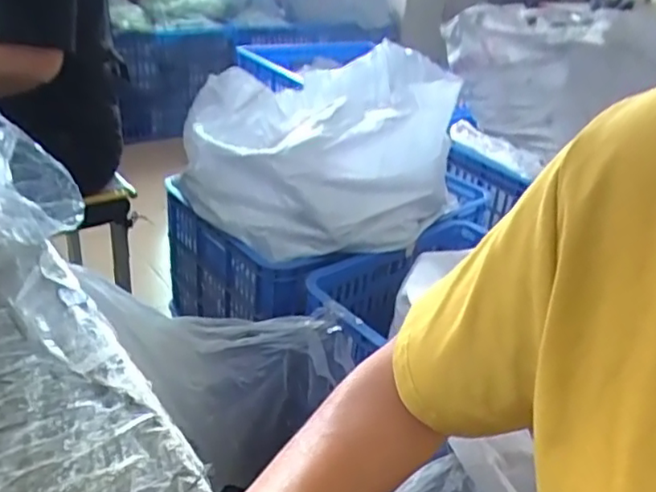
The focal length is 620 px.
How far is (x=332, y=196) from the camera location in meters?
0.996

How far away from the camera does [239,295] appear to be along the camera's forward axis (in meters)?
1.099

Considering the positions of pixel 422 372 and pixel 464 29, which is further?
pixel 464 29

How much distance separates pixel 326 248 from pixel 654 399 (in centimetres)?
79.7

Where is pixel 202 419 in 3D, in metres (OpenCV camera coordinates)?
(-0.174, 0.240, 0.859)

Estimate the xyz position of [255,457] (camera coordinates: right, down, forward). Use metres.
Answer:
(-0.122, 0.356, 1.044)

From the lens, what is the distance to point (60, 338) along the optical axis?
0.518m

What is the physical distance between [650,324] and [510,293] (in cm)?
7.1

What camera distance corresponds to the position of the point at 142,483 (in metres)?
0.406

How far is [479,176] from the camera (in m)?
1.618

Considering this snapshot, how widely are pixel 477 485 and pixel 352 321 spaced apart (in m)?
0.283

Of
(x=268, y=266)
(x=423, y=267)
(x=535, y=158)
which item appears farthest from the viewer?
(x=535, y=158)

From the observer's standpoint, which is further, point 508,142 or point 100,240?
point 508,142

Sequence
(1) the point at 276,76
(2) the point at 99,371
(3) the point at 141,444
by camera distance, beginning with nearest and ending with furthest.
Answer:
(3) the point at 141,444
(2) the point at 99,371
(1) the point at 276,76

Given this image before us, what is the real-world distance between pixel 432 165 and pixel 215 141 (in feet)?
1.240

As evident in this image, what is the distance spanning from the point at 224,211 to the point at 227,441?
0.376 m

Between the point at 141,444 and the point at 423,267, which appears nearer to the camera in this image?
the point at 141,444

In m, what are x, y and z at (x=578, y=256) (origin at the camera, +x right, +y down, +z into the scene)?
(0.099, 0.004, 0.246)

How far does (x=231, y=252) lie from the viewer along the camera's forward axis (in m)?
1.064

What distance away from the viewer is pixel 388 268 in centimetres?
107.7

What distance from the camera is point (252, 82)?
1161mm

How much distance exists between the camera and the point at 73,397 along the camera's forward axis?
0.466 m

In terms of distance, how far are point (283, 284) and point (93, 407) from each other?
557mm
